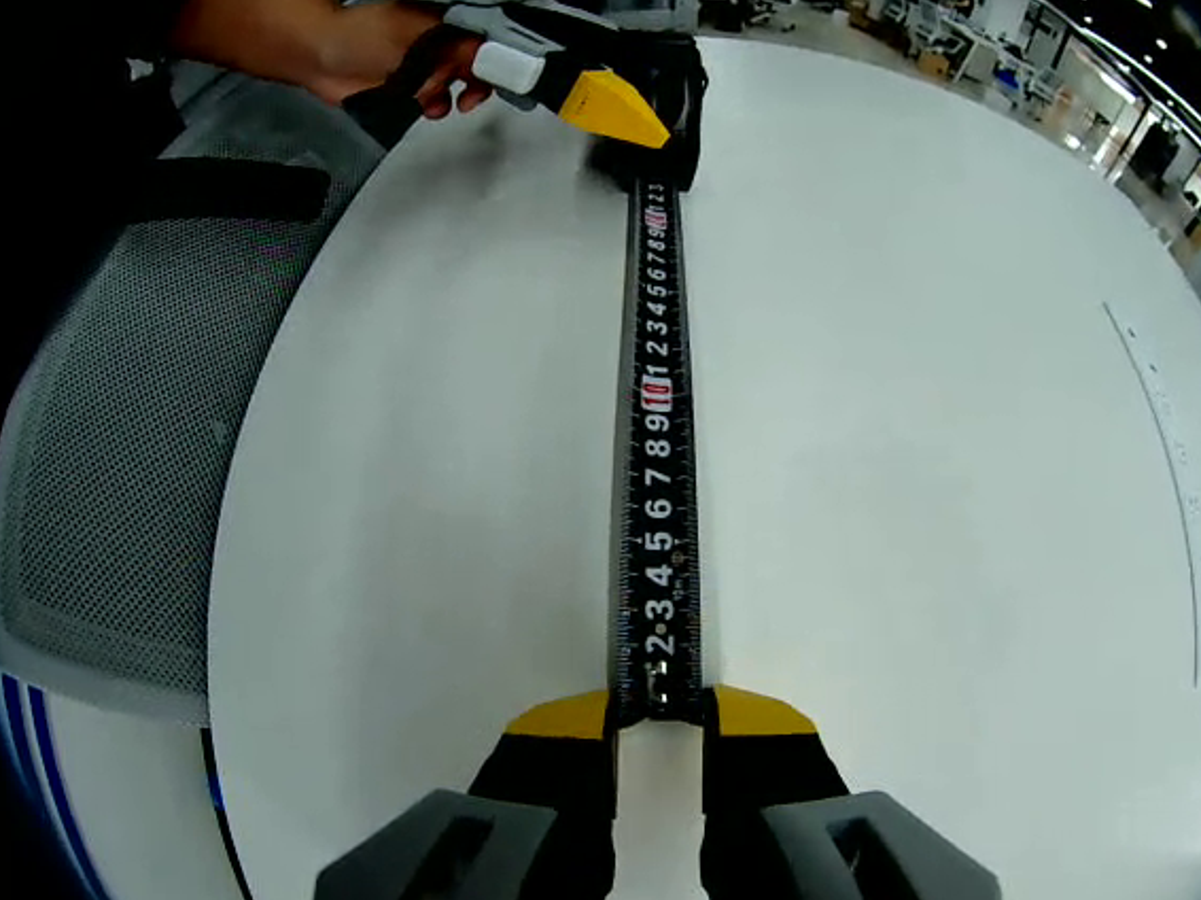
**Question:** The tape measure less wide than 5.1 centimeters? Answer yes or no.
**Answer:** yes

